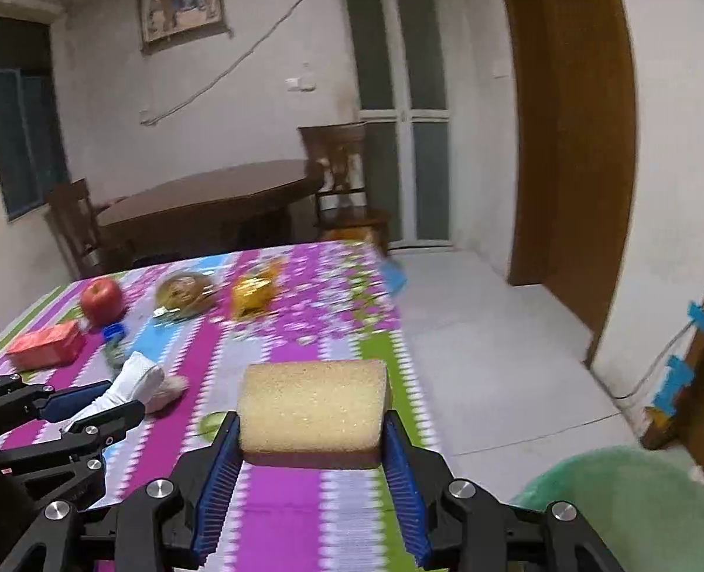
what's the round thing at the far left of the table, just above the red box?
a red apple
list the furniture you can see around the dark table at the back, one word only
chairs
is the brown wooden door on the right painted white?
no, it's brown
Can you estimate how far the surface at <19, 314> is from the surface at <501, 171> (metres)? Just the number.
2.95
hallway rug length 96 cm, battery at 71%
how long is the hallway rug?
96 cm
I need to know which is nearer the camera, the surface at <436, 101> or the yellow sponge located at <313, 412>.
yellow sponge located at <313, 412>
How far does the surface at <458, 113> lie from the point of view of this shot (metres)? Just the number.
2.31
What's the distance between the surface at <501, 139> and the yellow sponge located at <313, 412> (metres)? Just the number.
2.37
